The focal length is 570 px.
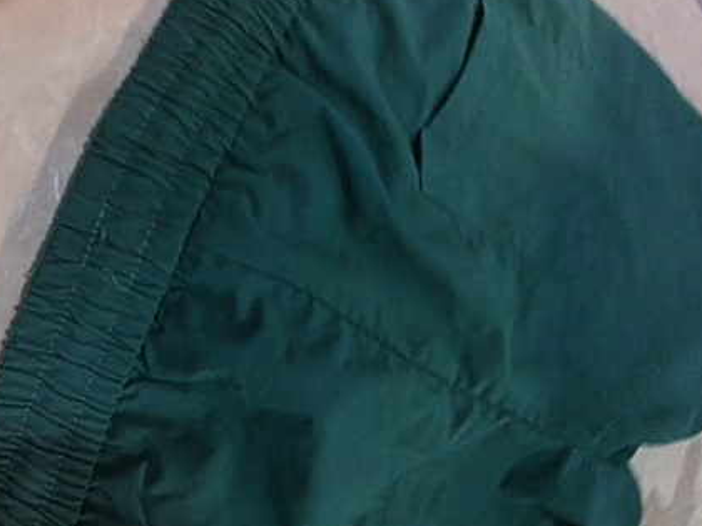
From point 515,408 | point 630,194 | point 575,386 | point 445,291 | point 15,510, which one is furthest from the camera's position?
point 630,194

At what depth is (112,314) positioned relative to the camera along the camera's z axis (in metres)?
0.19

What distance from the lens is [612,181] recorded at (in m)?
0.35

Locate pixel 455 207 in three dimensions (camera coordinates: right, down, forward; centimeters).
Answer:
(5.0, -2.6, 26.7)

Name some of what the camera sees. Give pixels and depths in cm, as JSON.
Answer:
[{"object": "waistband", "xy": [89, 314], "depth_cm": 18.5}]

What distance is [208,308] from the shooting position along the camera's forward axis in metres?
0.20

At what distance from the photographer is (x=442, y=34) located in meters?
0.25

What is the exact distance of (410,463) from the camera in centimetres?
24.8

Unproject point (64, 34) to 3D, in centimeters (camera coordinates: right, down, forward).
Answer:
(-11.1, -8.8, 19.0)

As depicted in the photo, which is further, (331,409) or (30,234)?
(331,409)

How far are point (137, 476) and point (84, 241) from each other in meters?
0.09

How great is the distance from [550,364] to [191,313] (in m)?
0.21

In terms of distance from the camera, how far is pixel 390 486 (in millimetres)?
242

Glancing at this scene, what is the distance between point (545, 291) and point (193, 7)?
237 mm

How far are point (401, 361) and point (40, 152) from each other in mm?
171

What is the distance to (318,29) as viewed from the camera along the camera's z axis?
0.22 m

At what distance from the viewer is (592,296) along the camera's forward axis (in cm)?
34.2

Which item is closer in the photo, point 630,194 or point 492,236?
point 492,236
